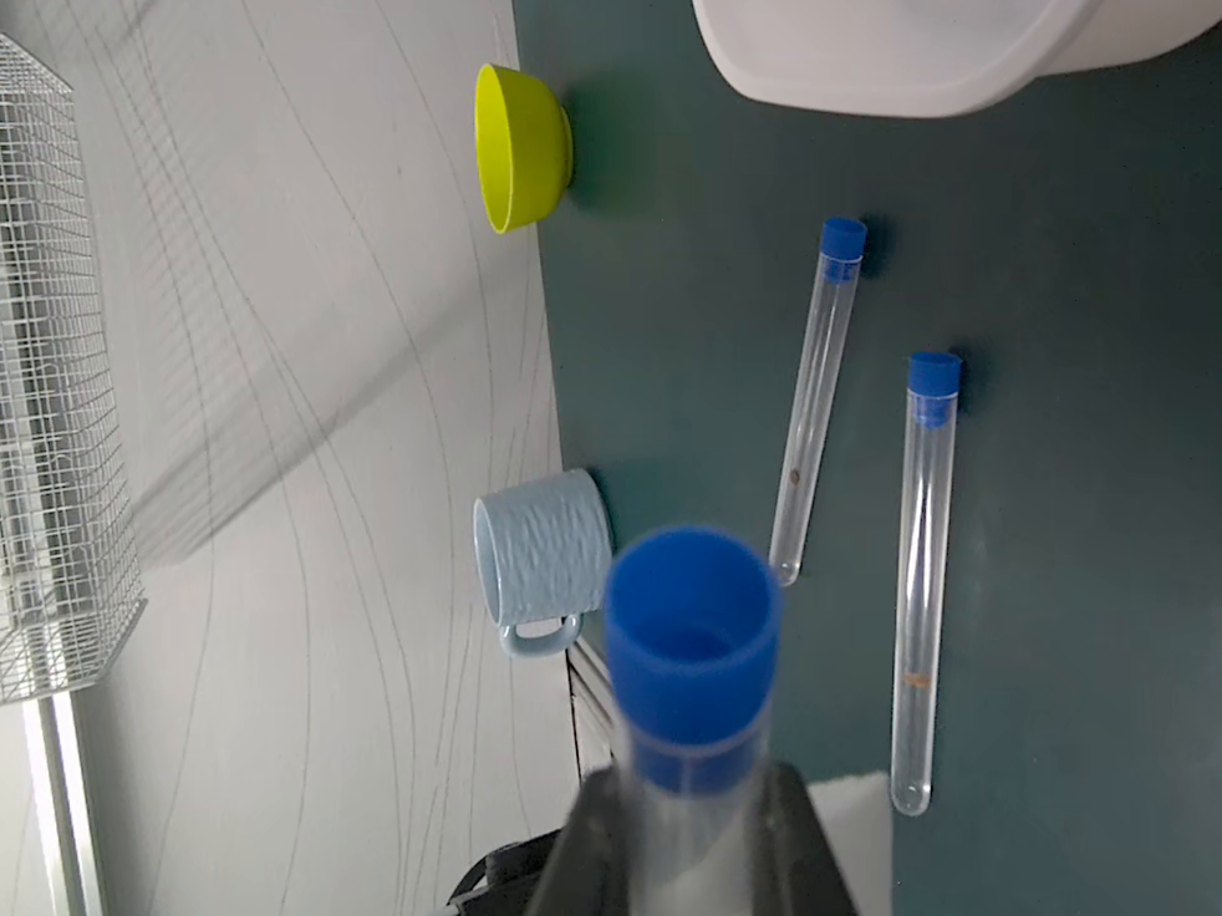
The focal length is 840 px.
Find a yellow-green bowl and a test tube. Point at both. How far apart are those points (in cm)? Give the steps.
Yellow-green bowl: at (523, 125), depth: about 55.8 cm
Test tube: at (930, 431), depth: about 26.8 cm
Gap in the image plane: about 24.4 cm
Depth gap = 55.8 - 26.8 = 29.0 cm
Straight-line distance = sqrt(gap in the image plane^2 + depth gap^2) = sqrt(24.4^2 + 29.0^2) = 37.9 cm
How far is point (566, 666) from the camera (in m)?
0.760
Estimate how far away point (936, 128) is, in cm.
26.3
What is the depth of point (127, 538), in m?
0.633
